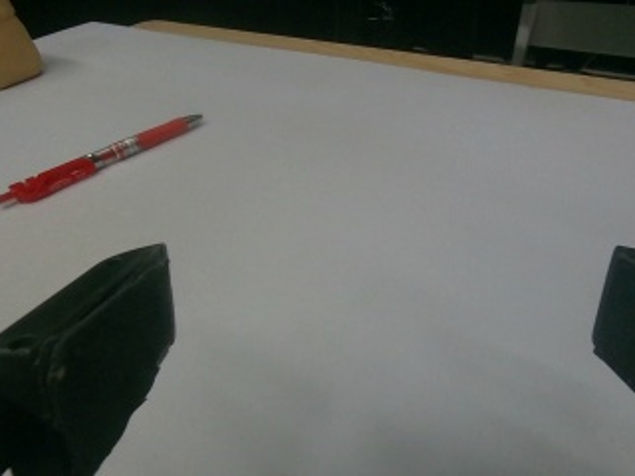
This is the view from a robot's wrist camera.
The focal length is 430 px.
### Where along the depth axis is the whole pen at (x=96, y=157), counting from the camera in centimetres? Answer in a sentence.
It's about 30.3 cm away.

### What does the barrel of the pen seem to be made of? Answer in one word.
Plastic

### How far is the whole pen at (x=96, y=157) located from the surface at (x=32, y=193) in centimetres? Tell me briefly.
Looks like 4.6 cm.

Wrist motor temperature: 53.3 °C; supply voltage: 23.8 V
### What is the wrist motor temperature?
The wrist motor temperature is 53.3 °C.

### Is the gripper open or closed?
The gripper is open.

### From where this photo was taken, how far away is the surface at (x=520, y=437) in centimetres? Tell me briefly.
14.3 cm.

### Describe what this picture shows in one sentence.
A red pen lies on a white surface with a tan edge, seen between two dark gripper fingers, with part of a tan object at the top left.

